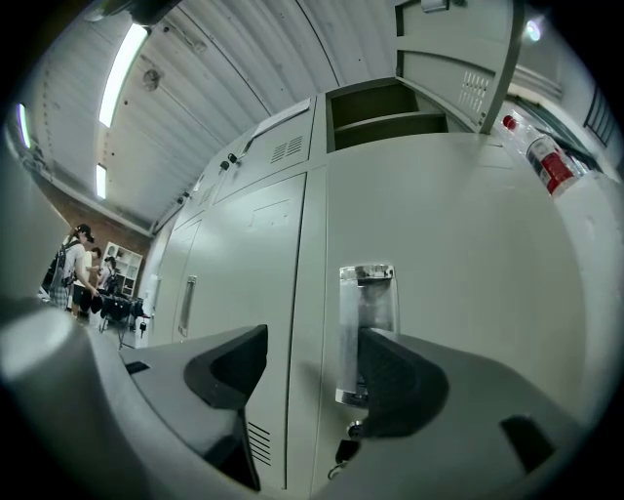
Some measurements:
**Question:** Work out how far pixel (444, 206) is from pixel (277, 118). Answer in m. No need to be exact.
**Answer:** My estimate is 0.54 metres.

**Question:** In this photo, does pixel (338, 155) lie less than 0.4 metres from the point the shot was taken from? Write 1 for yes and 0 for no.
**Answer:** 1

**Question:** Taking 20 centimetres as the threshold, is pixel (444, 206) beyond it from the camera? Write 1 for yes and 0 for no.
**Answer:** 0

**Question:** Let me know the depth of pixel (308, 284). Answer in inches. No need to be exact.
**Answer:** About 5 inches.

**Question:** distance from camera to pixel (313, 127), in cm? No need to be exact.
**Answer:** Pixel (313, 127) sits about 25 centimetres away.

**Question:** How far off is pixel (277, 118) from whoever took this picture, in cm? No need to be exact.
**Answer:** I'd estimate 38 centimetres.

